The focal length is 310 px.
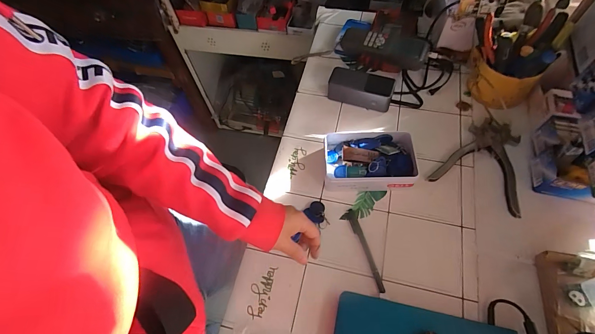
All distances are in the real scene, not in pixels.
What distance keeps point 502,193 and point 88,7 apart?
1223mm

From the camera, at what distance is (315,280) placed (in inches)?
18.51

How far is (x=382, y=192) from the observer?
541 millimetres

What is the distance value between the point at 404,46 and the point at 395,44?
20 millimetres

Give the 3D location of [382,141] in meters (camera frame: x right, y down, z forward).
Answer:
(0.154, -0.047, 0.558)

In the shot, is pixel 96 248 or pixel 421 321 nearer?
pixel 96 248

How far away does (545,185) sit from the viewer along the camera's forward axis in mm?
487

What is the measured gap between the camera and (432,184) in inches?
21.20

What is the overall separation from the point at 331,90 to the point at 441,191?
0.928 feet

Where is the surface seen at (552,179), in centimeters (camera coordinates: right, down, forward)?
(39.3, 2.0, 47.2)

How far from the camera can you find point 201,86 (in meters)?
1.296

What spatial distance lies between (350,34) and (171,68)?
2.624ft

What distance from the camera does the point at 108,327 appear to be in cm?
17.3

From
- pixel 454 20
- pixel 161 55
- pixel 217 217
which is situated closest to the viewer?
pixel 217 217

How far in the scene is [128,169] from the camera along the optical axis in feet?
0.956

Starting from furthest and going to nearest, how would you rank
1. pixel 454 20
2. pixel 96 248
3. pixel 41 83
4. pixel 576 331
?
1. pixel 454 20
2. pixel 576 331
3. pixel 41 83
4. pixel 96 248

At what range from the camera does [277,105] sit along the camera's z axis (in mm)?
1444

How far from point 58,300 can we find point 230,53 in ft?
3.436

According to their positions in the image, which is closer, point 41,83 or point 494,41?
point 41,83

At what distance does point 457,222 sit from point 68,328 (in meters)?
0.518

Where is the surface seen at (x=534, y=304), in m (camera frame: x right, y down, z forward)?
(0.331, 0.192, 0.428)

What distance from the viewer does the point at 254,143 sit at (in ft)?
4.822

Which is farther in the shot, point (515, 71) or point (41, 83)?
point (515, 71)
